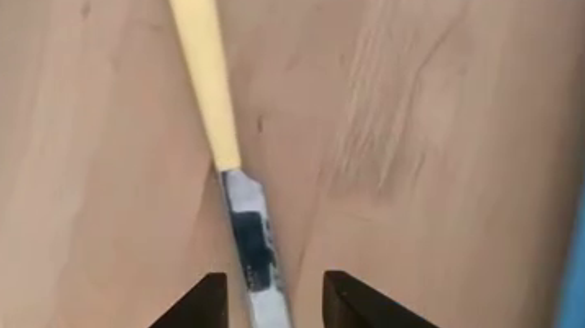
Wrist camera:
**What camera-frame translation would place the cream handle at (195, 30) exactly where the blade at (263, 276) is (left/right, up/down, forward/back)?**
2.8 centimetres to the right, then 10.0 centimetres down, then 0.1 centimetres back

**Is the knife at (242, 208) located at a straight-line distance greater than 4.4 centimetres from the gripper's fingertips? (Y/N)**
Y

